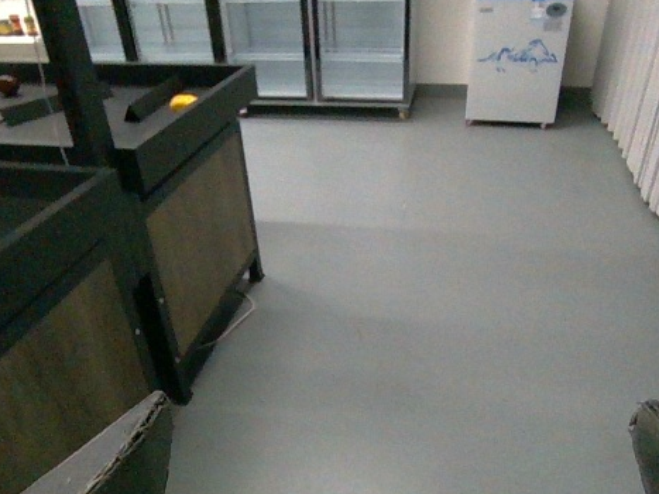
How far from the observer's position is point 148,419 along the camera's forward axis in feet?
0.29

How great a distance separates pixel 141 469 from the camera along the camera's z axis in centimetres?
8.5

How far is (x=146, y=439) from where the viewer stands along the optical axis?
8.6cm

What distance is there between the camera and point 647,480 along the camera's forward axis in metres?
0.09

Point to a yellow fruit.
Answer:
(185, 100)
